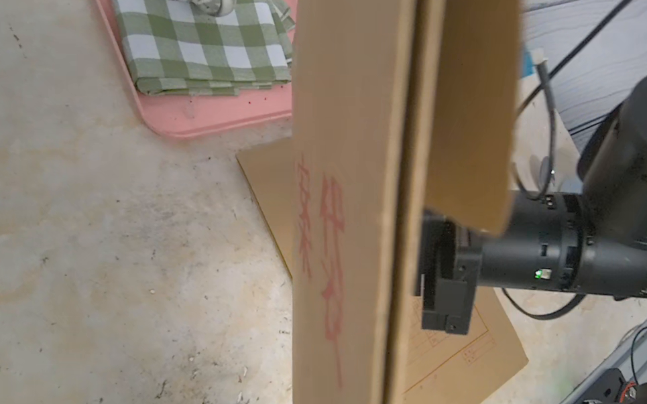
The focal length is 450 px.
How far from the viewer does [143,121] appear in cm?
43.3

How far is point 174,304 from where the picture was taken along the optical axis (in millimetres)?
385

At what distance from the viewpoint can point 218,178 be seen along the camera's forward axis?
444mm

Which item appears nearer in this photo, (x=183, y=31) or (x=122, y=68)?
(x=122, y=68)

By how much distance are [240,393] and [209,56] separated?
1.025 feet

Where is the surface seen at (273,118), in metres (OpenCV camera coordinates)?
(-0.052, -0.081, 0.493)

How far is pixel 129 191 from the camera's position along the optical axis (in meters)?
0.405

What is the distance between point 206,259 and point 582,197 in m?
0.304

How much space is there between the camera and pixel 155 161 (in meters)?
0.424

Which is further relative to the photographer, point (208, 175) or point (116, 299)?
point (208, 175)

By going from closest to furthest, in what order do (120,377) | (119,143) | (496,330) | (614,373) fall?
(120,377)
(119,143)
(496,330)
(614,373)

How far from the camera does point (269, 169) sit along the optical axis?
468mm

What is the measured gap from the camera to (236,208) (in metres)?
0.441

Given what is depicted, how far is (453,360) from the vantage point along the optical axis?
0.484 meters

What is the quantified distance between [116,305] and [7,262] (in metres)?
0.084

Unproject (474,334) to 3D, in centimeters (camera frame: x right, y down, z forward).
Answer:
(17.5, 14.5, 50.9)

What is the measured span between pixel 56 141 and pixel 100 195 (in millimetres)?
57
